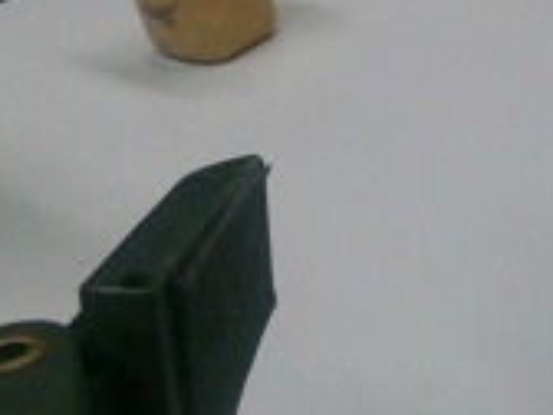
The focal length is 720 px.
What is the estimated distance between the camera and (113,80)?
451 millimetres

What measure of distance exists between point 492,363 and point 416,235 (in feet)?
0.22

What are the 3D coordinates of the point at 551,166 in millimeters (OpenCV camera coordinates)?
(112, -17, 277)

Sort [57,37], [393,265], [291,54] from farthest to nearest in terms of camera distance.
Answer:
[57,37], [291,54], [393,265]

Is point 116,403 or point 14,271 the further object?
point 14,271

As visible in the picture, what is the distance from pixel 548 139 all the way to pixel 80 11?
1.314 ft

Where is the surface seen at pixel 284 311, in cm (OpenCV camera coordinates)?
(0.4, 3.5, 25.2)

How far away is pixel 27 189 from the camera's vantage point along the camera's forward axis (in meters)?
0.37

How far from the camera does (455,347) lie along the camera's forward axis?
217 mm

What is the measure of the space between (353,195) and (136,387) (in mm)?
229

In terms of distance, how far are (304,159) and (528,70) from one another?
0.12m

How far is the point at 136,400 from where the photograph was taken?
0.238ft

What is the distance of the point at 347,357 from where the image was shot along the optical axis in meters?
0.23

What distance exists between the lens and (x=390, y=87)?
1.202 ft

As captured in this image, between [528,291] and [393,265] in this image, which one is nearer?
[528,291]

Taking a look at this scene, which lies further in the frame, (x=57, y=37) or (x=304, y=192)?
(x=57, y=37)

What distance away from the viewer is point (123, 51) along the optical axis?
0.49 metres

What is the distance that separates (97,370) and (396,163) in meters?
0.24

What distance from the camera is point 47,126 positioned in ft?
1.37

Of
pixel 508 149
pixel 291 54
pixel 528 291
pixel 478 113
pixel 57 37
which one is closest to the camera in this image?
pixel 528 291

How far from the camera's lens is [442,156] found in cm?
30.3

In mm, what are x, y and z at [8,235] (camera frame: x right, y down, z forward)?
(-111, 11, 336)

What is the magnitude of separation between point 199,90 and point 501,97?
0.560ft
